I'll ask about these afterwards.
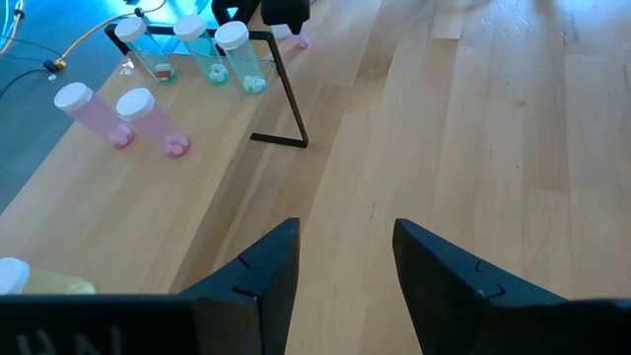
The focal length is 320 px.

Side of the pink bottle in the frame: left.
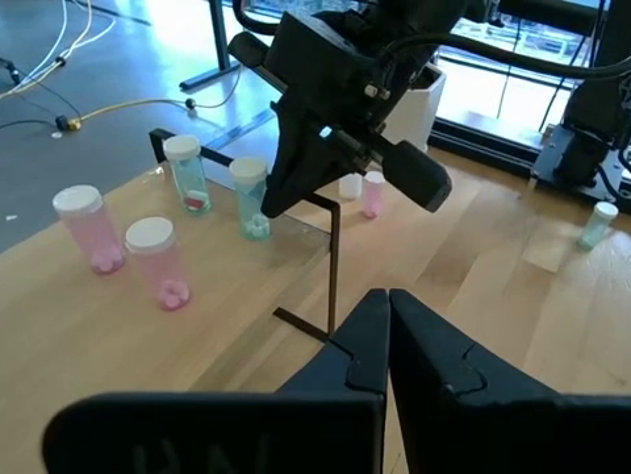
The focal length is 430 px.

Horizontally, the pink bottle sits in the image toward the left.
